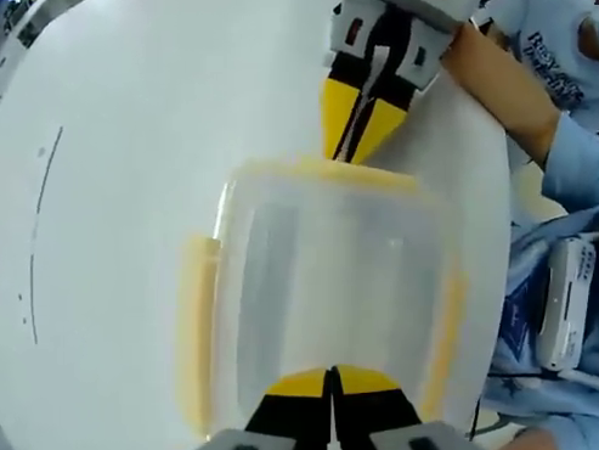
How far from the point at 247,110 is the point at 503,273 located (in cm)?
28.9

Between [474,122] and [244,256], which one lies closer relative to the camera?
[244,256]

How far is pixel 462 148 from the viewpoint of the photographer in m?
0.21

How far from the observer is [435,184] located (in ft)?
0.66

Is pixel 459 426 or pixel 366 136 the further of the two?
pixel 459 426

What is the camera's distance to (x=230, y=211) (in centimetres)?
19.5

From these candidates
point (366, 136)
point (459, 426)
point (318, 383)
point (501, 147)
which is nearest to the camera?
point (318, 383)

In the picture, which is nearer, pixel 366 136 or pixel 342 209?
pixel 366 136

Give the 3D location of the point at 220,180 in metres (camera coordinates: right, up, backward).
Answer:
(-0.064, 0.036, -0.199)

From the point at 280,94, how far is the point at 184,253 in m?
0.16

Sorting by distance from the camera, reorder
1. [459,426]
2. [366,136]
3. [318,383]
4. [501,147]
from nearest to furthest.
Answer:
[318,383] < [366,136] < [459,426] < [501,147]

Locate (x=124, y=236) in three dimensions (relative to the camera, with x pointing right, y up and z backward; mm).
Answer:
(-157, -7, -191)

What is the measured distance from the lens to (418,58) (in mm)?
122

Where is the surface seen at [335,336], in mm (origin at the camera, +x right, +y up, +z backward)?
(27, -85, -183)

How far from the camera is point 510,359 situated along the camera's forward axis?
0.637 feet

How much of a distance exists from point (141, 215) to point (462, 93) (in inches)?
13.75

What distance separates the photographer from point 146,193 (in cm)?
19.6

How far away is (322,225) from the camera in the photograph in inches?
7.68

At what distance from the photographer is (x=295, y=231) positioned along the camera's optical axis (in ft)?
0.64

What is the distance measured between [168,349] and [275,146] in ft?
0.63

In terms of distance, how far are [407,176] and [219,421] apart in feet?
0.89

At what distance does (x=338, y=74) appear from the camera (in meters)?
0.13

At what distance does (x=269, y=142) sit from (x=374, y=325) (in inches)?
6.69
